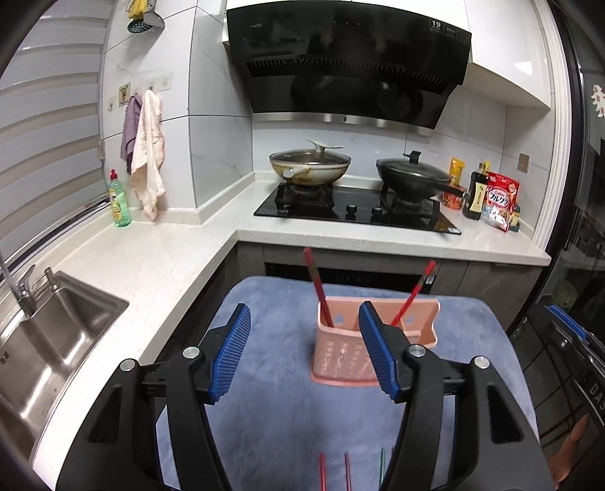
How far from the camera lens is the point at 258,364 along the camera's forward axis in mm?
364

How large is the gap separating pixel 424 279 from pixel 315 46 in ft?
2.670

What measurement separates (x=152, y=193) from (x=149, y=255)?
21.9 cm

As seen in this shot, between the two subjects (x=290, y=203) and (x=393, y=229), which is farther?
(x=290, y=203)

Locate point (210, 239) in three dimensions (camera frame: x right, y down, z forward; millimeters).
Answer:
(-267, -15, 632)

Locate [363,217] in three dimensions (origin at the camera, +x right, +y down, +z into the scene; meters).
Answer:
(0.210, -0.097, 0.793)

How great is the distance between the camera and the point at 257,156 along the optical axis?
3.832 ft

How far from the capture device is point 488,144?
92.2 cm

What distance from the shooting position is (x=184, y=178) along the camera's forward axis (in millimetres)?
647

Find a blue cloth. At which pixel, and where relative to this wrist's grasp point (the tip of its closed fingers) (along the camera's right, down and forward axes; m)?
(272, 416), offset (-0.046, 0.224, 0.150)

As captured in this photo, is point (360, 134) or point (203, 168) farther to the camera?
point (360, 134)

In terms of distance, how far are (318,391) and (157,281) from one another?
1.348ft

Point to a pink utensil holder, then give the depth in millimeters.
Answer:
(352,349), 285 millimeters

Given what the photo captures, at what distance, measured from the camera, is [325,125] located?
1.045 metres

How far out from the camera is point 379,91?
0.805m

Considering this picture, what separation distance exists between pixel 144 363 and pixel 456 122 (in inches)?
59.81

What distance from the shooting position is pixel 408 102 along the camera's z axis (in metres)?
0.813

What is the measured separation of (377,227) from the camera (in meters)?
0.735

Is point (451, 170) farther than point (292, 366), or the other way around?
point (451, 170)
